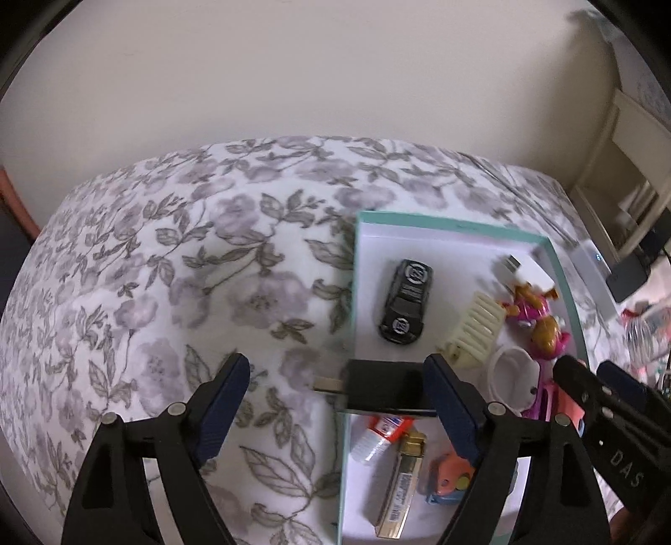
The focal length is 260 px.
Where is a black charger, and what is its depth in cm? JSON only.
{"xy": [384, 388], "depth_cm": 11.9}
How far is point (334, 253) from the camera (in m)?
0.25
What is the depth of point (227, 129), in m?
0.38
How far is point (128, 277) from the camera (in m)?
0.24
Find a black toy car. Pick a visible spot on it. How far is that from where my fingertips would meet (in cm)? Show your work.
Where the fingertips would meet: at (334, 355), depth: about 13.1 cm
Black toy car: at (406, 302), depth: about 18.8 cm
Ahead = object depth - fingertip depth = 18.8 - 13.1 = 5.7 cm
Right of the fingertips: about 5.4 cm
Down from the fingertips: about -2.4 cm
Distance = sqrt(ahead^2 + right^2 + down^2) = sqrt(5.7^2 + 5.4^2 + (-2.4)^2) = 8.2 cm
